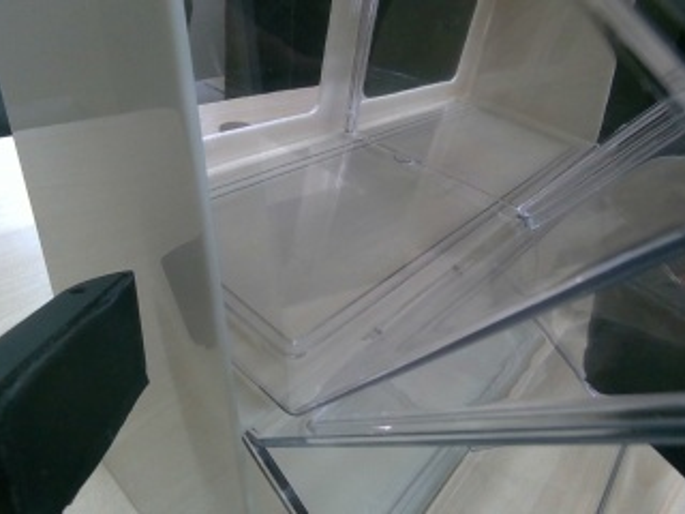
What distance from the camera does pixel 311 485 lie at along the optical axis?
0.215 metres

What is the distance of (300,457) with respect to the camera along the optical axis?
0.736 feet

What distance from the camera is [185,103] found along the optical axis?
6.1 cm

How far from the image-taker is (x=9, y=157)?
380mm

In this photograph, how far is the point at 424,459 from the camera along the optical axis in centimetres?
23.8

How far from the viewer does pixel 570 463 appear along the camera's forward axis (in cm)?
25.5

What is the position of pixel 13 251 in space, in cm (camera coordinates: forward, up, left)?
(29.3, 0.4, 21.8)

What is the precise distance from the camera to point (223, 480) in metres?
0.102

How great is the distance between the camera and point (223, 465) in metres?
0.099

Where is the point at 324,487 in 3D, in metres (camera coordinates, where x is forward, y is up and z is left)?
(0.215, -0.107, 0.009)

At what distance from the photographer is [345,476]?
0.221 meters

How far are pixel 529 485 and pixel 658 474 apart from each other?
81mm

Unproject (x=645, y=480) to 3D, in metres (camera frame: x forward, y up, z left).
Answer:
(0.258, -0.120, -0.162)
